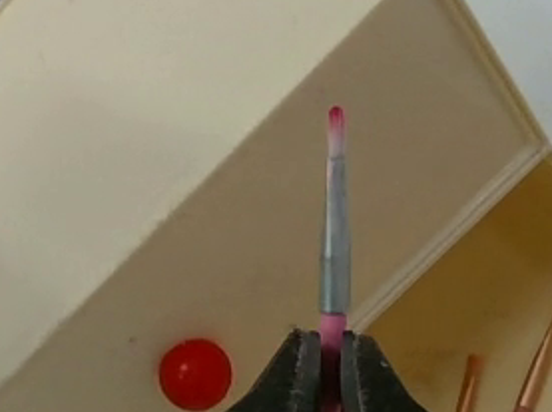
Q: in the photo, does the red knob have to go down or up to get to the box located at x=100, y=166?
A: up
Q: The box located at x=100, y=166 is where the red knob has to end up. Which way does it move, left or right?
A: left
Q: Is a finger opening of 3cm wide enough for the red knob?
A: Yes
